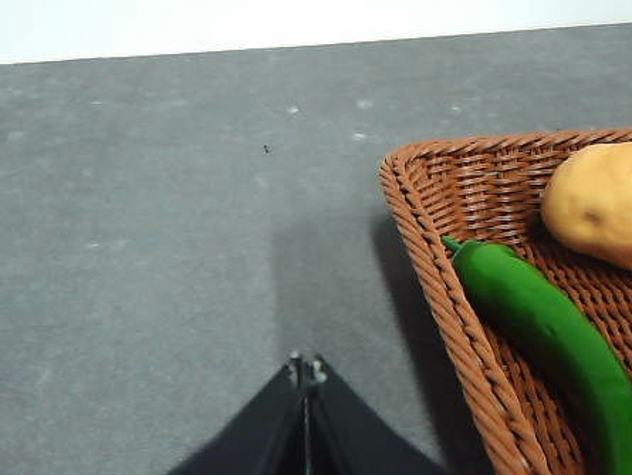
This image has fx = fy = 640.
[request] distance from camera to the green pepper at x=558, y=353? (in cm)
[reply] Around 25.4 cm.
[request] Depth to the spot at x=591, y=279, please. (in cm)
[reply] The camera is 32.7 cm from the spot at x=591, y=279.
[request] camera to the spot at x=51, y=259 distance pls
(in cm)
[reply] 37.7 cm from the camera.
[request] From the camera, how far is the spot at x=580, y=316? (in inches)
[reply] Maybe 10.3 in.
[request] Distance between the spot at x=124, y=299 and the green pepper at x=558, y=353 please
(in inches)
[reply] roughly 8.6 in
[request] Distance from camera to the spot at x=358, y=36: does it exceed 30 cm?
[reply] yes
